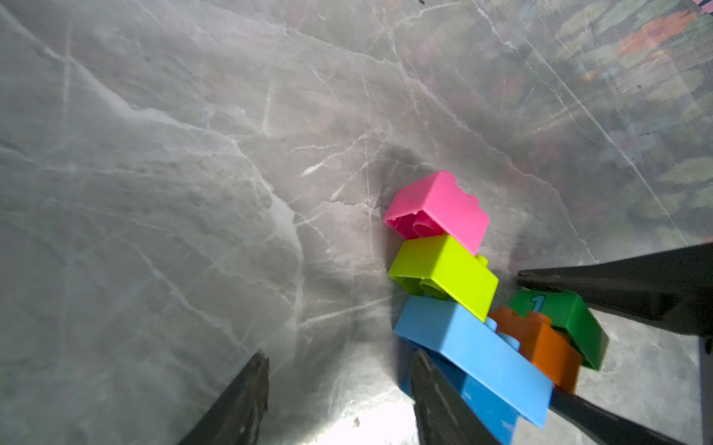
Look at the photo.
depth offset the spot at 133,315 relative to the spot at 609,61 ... -6.0 inches.
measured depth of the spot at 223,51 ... 4.2 inches.
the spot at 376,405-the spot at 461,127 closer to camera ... The spot at 376,405.
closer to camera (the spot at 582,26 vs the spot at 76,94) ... The spot at 76,94.
